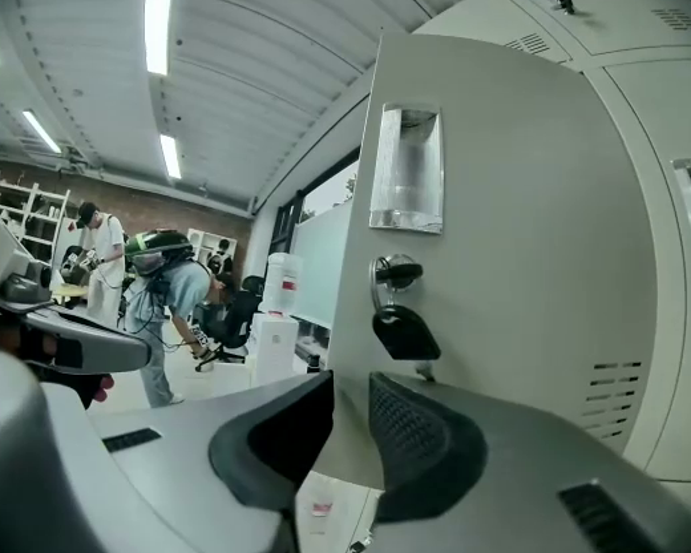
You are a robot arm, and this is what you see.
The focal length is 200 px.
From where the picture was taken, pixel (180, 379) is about 6 ft away.
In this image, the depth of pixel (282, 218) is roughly 12 ft.
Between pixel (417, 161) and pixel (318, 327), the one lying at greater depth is pixel (318, 327).
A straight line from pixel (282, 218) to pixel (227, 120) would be 7 ft long.
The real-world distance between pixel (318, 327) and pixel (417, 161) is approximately 7 ft.
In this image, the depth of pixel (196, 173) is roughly 10 ft.
